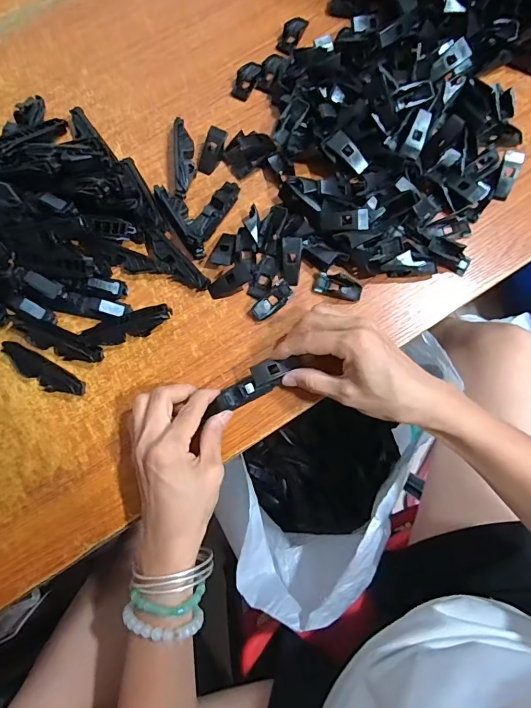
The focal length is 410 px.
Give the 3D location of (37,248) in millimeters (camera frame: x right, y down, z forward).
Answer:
(-196, -91, 348)

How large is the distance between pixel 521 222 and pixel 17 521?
0.51m

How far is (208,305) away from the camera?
369mm

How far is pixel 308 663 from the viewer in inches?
18.97

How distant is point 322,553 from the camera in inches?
20.98

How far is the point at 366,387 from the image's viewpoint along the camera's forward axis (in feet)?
0.97

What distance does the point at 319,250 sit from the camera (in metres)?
0.36

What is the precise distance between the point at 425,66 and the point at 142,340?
358mm

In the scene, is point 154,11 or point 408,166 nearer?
point 408,166

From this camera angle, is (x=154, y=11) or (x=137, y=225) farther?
(x=154, y=11)

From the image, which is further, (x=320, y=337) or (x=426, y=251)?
(x=426, y=251)

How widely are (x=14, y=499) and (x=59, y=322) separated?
5.97 inches

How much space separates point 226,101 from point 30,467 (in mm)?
386

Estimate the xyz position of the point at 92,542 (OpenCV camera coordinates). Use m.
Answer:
(-0.140, 0.152, 0.331)

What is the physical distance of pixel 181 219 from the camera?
36.6 cm

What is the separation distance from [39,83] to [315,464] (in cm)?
65.1

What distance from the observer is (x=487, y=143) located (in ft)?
1.28

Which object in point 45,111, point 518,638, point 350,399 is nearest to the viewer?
point 350,399

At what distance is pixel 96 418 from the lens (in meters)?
0.35

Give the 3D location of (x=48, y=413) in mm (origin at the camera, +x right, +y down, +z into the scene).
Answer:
(-186, 51, 349)

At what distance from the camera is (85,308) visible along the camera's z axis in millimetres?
358

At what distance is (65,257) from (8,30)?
279 millimetres

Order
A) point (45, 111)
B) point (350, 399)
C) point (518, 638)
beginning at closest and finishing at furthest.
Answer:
1. point (350, 399)
2. point (518, 638)
3. point (45, 111)
